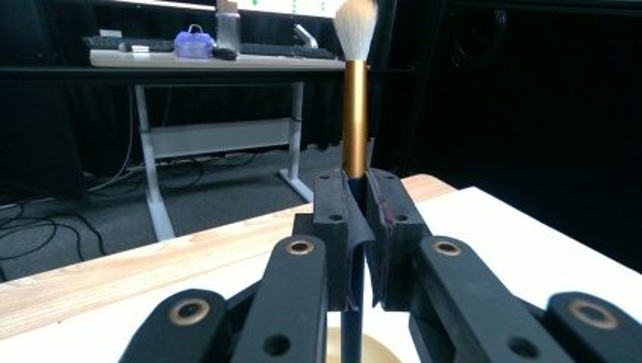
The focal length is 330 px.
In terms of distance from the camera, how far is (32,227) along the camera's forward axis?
1376 mm

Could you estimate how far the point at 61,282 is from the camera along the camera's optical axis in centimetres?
33.5

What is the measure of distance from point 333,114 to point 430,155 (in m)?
0.985

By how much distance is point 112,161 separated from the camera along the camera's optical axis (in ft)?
5.320

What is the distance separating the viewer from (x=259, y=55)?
1314mm

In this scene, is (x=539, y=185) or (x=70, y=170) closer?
(x=539, y=185)

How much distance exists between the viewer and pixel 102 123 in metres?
1.527

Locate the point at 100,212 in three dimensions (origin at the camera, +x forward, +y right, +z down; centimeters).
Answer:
(151.4, -101.8, 14.7)

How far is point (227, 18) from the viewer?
115.7 centimetres

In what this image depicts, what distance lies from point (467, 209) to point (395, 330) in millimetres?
279

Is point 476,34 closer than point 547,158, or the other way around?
point 547,158

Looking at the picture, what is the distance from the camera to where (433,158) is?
4.819 feet

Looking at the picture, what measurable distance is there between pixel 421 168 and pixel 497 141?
0.397 m

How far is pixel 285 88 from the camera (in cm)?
175.4

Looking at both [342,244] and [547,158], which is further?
[547,158]

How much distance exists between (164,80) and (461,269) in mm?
973

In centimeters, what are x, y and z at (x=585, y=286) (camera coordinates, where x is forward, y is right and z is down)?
(38.4, 31.4, 12.5)
